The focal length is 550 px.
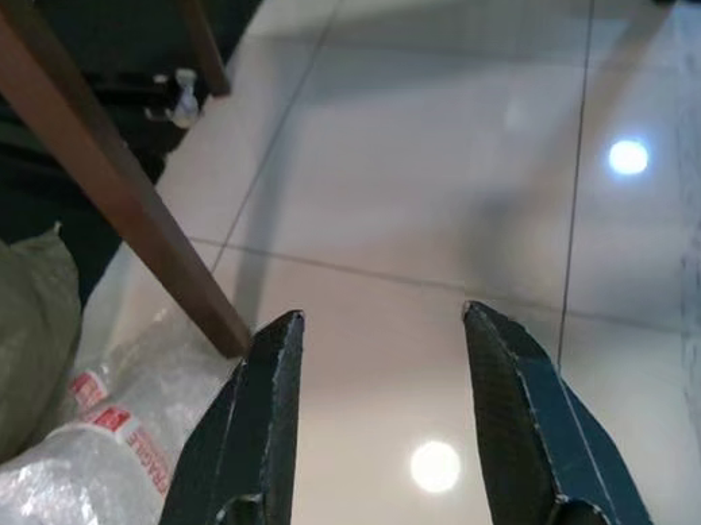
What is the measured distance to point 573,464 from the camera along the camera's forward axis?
0.230ft

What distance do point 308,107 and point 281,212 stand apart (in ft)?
0.801

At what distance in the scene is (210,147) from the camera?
101.2 centimetres

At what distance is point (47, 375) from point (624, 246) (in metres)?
0.831

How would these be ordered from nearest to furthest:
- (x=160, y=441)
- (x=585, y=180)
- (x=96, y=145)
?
(x=96, y=145), (x=160, y=441), (x=585, y=180)

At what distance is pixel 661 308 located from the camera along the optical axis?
2.502 ft

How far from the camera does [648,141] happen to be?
90.4cm

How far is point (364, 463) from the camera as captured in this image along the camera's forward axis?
2.274 ft

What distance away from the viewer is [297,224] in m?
0.903

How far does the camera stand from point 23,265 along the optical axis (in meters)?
0.719

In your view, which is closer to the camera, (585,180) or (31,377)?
(31,377)

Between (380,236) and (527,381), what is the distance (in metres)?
0.794

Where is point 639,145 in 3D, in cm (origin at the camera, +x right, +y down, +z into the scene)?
(47.5, -19.4, 90.3)

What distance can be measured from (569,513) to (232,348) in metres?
0.733

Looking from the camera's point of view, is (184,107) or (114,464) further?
(184,107)

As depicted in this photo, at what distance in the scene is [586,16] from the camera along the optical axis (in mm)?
1066

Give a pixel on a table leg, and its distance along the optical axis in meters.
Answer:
(79, 142), 0.415 meters

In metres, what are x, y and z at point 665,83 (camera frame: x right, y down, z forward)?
(0.551, -0.315, 0.959)
